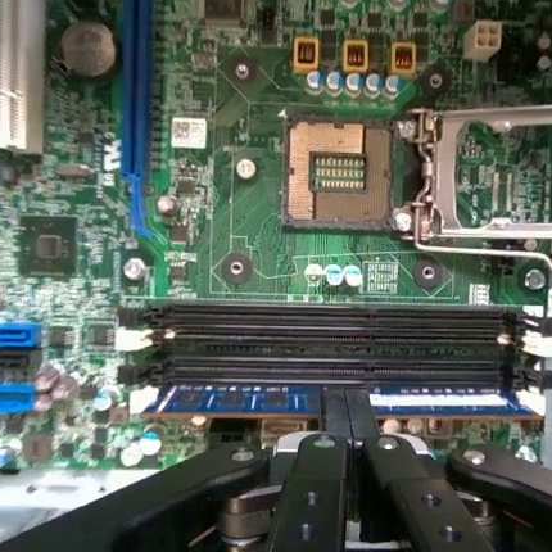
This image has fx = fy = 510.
A grasp on the square processor socket at (338, 161) requires a jaw opening of about 0.041 m.
The distance from the camera to the square processor socket at (338, 161) comes out to 0.197 m.
